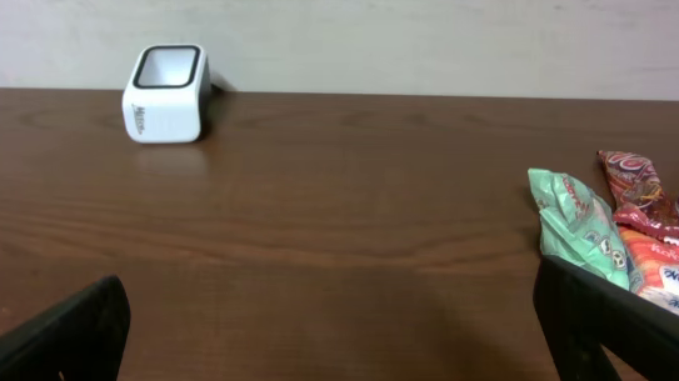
The distance separating the mint packet from the fingertips is 0.276m.
The gripper's remaining advance to be level with the white barcode scanner is 0.369m.
To grasp the white barcode scanner, the jaws have to slide left.
